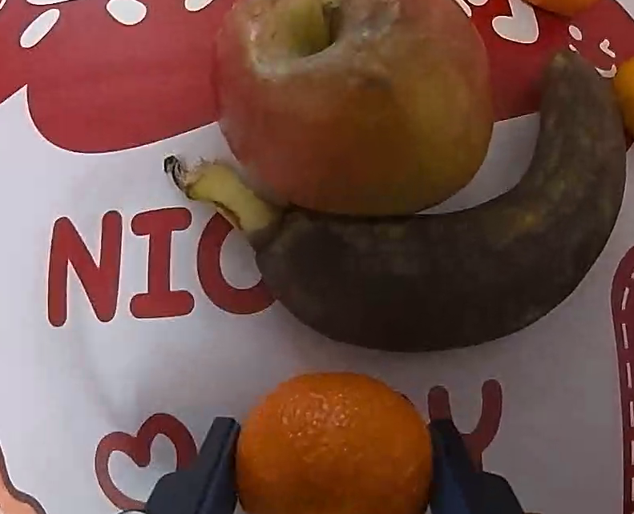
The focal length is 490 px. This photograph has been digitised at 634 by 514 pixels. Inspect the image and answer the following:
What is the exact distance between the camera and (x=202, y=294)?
13.3 cm

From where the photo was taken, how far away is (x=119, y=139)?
142 mm

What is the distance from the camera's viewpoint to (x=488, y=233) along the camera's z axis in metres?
0.12

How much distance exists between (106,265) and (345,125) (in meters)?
0.08

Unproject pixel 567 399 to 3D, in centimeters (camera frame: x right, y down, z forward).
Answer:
(7.9, 4.3, 13.5)

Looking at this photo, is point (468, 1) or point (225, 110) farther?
point (468, 1)

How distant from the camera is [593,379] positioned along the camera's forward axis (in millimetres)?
138

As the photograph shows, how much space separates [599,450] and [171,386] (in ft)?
0.44

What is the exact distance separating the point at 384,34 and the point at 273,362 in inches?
3.41

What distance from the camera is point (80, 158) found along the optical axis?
0.14 metres

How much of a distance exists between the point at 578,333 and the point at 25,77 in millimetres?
207

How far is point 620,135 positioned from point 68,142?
6.95 inches

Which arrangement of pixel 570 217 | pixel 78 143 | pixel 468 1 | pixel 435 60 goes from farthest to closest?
pixel 468 1
pixel 78 143
pixel 570 217
pixel 435 60

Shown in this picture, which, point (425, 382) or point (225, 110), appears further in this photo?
point (425, 382)

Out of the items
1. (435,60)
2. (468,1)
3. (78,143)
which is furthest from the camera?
(468,1)

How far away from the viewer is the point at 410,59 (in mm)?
89

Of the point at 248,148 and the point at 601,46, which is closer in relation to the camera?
the point at 248,148

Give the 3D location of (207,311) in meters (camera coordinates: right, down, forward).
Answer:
(-0.030, 0.014, 0.132)

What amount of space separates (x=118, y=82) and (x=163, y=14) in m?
0.03

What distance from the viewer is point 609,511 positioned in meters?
0.13

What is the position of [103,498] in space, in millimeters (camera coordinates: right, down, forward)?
(-60, 66, 116)

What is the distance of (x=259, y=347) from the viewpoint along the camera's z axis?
13.1 cm

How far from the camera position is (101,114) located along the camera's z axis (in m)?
0.14
